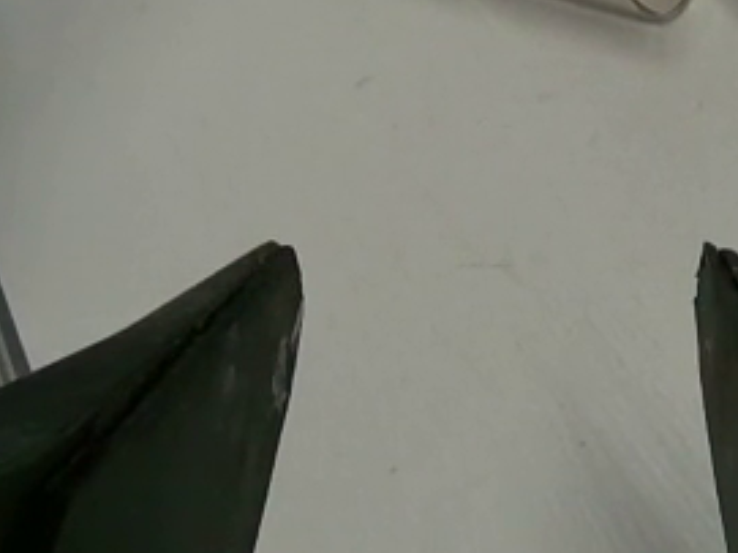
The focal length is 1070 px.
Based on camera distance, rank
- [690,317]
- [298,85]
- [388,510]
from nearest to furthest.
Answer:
[690,317] → [388,510] → [298,85]

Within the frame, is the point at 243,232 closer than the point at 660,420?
No

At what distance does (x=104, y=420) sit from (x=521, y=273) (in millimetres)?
272

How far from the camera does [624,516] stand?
0.319 m

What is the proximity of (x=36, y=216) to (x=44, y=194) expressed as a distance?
0.035 ft

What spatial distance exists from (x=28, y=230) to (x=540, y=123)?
0.272 metres

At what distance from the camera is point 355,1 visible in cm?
42.1

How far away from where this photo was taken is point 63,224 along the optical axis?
0.507m

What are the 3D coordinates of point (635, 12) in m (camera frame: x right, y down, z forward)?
(0.087, -0.086, 0.334)

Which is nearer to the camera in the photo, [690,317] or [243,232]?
[690,317]

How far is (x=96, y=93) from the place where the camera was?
0.511 metres

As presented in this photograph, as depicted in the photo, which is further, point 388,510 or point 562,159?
point 388,510

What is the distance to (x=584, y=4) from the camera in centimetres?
35.1

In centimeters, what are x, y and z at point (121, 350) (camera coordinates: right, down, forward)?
(-2.3, 0.7, 10.9)

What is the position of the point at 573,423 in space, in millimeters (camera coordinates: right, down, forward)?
(64, 46, 334)

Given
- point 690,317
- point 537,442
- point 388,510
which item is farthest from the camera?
point 388,510

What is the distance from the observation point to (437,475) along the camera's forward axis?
36.3cm

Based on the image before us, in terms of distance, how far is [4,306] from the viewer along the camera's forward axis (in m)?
0.525

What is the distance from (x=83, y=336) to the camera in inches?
19.13

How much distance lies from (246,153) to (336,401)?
11.3 centimetres

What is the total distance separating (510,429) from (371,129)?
0.127 metres

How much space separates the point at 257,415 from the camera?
0.134 meters

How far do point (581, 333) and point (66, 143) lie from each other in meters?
0.286
